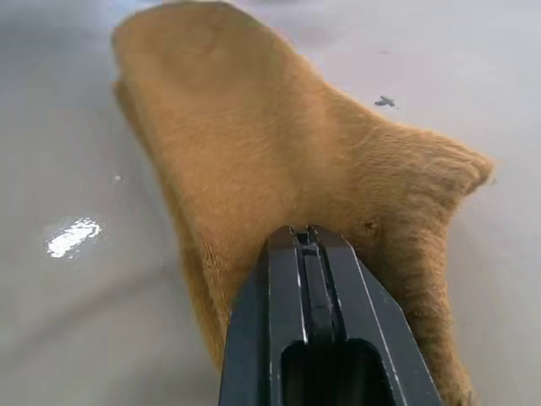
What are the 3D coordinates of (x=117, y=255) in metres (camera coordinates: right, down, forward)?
(-0.050, 0.018, 0.113)

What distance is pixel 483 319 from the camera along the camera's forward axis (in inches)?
3.56

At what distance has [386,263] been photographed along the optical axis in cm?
8.4

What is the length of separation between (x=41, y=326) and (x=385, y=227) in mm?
107

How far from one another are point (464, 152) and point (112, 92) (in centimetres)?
15.7

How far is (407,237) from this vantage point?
3.24 inches

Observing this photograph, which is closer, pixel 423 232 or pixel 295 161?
pixel 423 232

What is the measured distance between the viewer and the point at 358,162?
10.1 centimetres

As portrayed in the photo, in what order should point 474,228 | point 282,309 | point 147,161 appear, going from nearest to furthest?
point 282,309, point 474,228, point 147,161

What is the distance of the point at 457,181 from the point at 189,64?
0.112 m

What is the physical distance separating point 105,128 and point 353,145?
0.368 feet

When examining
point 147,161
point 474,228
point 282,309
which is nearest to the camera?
point 282,309

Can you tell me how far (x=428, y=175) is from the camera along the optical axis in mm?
90

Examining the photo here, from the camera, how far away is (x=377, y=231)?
0.089 m

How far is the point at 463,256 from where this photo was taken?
0.323 ft

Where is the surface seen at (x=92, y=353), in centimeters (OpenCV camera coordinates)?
(-5.1, 4.4, 9.7)

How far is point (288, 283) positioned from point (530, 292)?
8.0cm

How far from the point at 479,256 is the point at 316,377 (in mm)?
70

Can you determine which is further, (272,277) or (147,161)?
(147,161)

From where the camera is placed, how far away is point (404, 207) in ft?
0.285

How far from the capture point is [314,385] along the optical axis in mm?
60

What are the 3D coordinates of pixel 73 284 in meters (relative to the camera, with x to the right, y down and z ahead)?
(-0.064, 0.027, 0.110)

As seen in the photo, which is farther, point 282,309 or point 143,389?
point 143,389
